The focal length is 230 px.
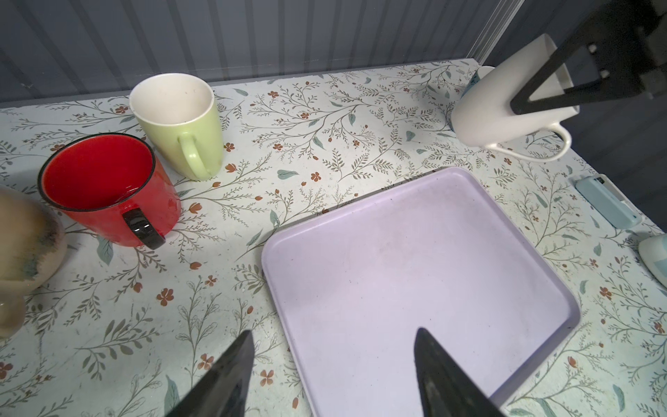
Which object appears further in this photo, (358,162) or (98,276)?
(358,162)

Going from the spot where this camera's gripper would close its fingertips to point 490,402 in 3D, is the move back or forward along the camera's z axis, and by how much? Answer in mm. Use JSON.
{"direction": "back", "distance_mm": 33}

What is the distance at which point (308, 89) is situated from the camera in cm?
47.2

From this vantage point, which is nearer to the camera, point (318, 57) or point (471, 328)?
point (471, 328)

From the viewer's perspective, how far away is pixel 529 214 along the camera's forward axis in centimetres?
41.4

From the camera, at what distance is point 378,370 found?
0.834ft

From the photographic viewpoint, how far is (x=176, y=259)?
0.275m

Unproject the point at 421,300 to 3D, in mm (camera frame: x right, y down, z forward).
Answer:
(113, 110, 301)

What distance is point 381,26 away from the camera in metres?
0.521

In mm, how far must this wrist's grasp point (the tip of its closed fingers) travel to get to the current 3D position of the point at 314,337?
185

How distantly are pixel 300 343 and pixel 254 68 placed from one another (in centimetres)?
48.0

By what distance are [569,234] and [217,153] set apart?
0.582 metres

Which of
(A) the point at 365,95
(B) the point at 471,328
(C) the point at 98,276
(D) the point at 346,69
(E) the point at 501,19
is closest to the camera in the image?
(C) the point at 98,276

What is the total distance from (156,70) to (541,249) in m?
0.713

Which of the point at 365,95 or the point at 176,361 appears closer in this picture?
the point at 176,361

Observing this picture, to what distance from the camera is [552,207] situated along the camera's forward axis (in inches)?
17.01

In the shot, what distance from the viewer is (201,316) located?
0.825ft

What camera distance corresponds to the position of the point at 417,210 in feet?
1.214

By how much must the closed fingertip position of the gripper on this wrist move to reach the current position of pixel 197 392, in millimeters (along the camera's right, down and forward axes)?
(-37, -4, -30)

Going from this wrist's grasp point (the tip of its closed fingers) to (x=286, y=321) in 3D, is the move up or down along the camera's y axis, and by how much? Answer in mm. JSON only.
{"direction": "down", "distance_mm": 66}

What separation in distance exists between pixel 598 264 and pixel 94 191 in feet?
2.373

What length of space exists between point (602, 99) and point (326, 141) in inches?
12.63

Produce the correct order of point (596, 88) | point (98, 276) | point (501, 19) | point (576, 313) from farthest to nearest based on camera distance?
1. point (501, 19)
2. point (576, 313)
3. point (98, 276)
4. point (596, 88)

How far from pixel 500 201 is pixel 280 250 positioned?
387 millimetres

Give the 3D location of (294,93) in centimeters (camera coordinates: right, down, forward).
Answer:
(-7.8, -20.9, 45.7)

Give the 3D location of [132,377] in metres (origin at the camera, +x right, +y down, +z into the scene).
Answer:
(-0.188, 0.147, 0.218)

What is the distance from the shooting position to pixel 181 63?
0.419m
